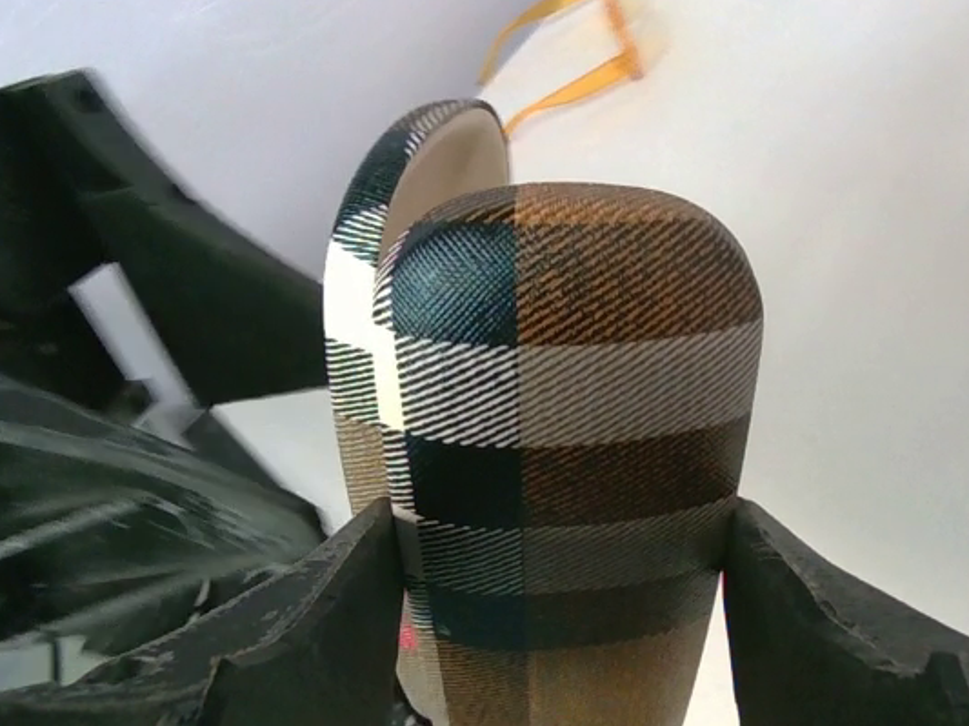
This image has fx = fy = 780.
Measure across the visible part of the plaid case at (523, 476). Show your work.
Real span ≈ 5.7 cm
Edges: (384, 453), (732, 511)
Span in the image = √((732 - 384)² + (511 - 453)²) = 353 px
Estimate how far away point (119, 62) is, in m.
0.618
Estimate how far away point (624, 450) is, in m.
0.114
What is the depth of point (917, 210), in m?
0.486
